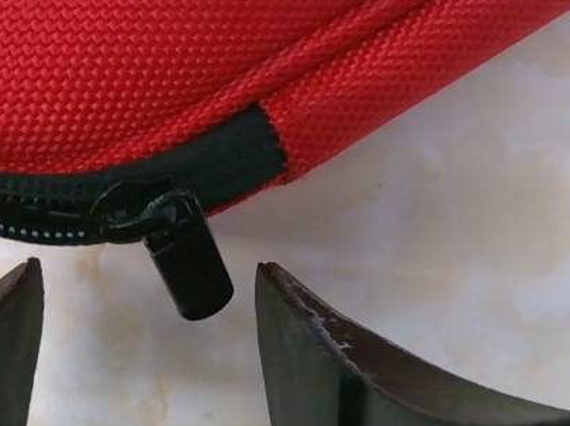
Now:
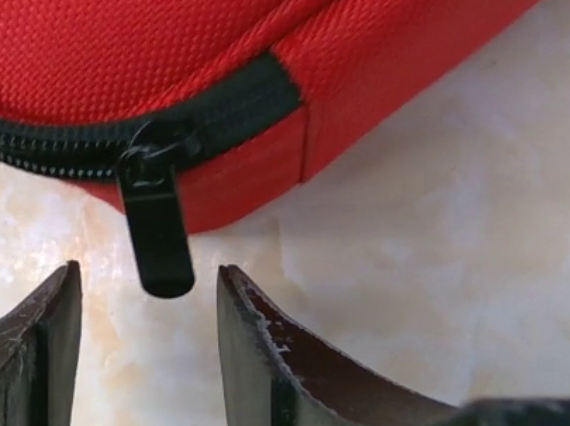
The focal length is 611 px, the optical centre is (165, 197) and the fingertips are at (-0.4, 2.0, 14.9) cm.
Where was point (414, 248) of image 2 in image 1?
[325, 261]
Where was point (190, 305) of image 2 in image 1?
[99, 296]
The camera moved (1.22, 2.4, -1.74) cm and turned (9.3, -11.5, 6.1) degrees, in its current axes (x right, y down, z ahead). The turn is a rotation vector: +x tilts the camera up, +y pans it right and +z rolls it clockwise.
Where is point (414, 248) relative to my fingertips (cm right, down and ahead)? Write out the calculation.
In image 1: (325, 261)
Lens distortion: small
With the camera's turn undone = (325, 261) rotated by (-9.3, 11.5, -6.1) degrees = (485, 347)
Disparity in y = 347 - 248 = 99 px
Pixels from centre = 347 - 197 = 150 px
Depth = (focal length * move down - pixels from centre * move ahead) / disparity = (611 * 2.4 - 150 * (-1.74)) / 99 = (1466.4 - (-261)) / 99 = 1727.4 / 99 = 17.4 cm
Right of the camera = (x - centre x) * depth / focal length = (414 - 165) * 17.4 / 611 = 7.1 cm
Down from the camera = (y - centre y) * depth / focal length = (248 - 197) * 17.4 / 611 = 1.5 cm
From the fingertips = (right, down, depth) - fingertips = (7.1, 1.5, 17.4) - (-0.4, 2.0, 14.9) = (7.5, -0.5, 2.5) cm
Is that point where the fingertips would close? no
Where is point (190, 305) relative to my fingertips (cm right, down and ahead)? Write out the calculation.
In image 1: (99, 296)
Lens distortion: small
With the camera's turn undone = (99, 296) rotated by (-9.3, 11.5, -6.1) degrees = (239, 402)
Disparity in y = 402 - 305 = 97 px
Pixels from centre = 402 - 197 = 205 px
Depth = (focal length * move down - pixels from centre * move ahead) / disparity = (611 * 2.4 - 205 * (-1.74)) / 97 = (1466.4 - (-356.7)) / 97 = 1823.1 / 97 = 18.8 cm
Right of the camera = (x - centre x) * depth / focal length = (190 - 165) * 18.8 / 611 = 0.8 cm
Down from the camera = (y - centre y) * depth / focal length = (305 - 197) * 18.8 / 611 = 3.3 cm
From the fingertips = (right, down, depth) - fingertips = (0.8, 3.3, 18.8) - (-0.4, 2.0, 14.9) = (1.2, 1.3, 3.9) cm
Is that point where the fingertips would close? no
